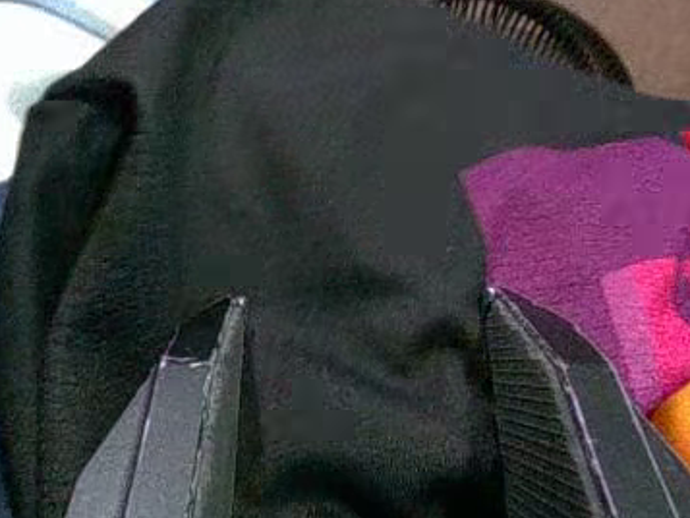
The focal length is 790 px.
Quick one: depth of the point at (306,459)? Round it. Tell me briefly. Close to 4 inches.
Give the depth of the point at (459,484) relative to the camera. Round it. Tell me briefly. Around 4 inches.
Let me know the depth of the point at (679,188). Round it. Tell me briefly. Depth: 6 inches.
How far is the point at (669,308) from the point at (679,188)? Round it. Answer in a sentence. The distance is about 1 inch.
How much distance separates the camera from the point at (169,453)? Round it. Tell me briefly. 3 inches.
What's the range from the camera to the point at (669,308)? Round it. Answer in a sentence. It's roughly 5 inches from the lens.
